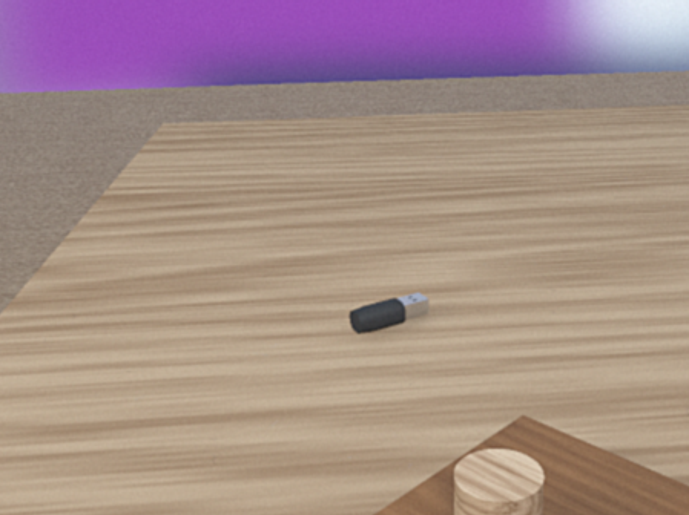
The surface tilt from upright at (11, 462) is 90 degrees.
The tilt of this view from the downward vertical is 69 degrees.
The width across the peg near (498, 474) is 2.1 centimeters.
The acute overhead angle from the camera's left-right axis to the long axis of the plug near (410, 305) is 27 degrees.
